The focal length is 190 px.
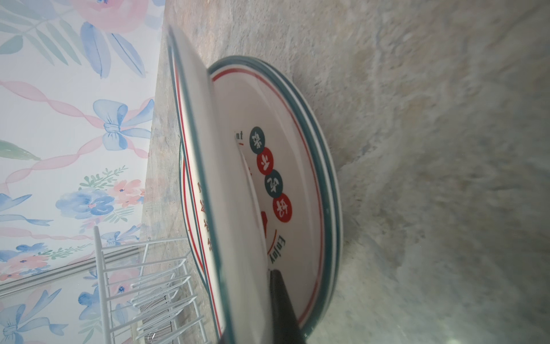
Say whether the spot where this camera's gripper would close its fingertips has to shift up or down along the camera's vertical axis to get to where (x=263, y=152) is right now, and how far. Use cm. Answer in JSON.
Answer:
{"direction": "up", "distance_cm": 6.3}

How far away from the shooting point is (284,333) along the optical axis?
58 millimetres

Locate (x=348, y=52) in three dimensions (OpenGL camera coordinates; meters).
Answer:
(0.045, 0.058, -0.099)

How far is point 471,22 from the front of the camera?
0.067m

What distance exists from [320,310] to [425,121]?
0.288 ft

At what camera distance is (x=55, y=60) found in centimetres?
33.1

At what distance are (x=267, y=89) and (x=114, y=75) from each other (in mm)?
434

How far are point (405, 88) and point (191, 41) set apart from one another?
0.828 feet

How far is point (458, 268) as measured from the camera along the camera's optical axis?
0.245 feet

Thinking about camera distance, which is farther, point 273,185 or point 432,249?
point 273,185

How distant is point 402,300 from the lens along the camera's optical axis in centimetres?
9.0

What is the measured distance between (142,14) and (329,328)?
483 mm

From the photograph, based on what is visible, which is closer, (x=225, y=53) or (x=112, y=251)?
(x=225, y=53)

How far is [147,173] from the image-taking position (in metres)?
0.542

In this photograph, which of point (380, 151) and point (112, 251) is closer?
point (380, 151)

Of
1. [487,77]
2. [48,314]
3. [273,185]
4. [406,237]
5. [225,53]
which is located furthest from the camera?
[48,314]

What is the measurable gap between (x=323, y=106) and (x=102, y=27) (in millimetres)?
421

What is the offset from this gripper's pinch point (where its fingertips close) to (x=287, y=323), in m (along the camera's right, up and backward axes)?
(0.010, 0.005, 0.033)

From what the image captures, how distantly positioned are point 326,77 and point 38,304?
1.155m

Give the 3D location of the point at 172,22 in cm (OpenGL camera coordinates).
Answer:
(-13.1, 21.0, -28.9)

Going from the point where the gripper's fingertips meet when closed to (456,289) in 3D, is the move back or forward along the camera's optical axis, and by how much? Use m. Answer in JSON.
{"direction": "back", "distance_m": 0.019}

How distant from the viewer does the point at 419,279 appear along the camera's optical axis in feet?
0.277

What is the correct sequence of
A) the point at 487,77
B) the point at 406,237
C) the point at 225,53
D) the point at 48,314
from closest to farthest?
the point at 487,77, the point at 406,237, the point at 225,53, the point at 48,314

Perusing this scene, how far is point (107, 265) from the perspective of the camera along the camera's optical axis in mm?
851

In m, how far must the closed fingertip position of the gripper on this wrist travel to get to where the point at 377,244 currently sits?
0.062

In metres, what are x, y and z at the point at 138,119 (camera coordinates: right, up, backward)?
(-0.299, 0.120, -0.475)

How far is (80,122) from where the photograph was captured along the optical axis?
42.0 cm
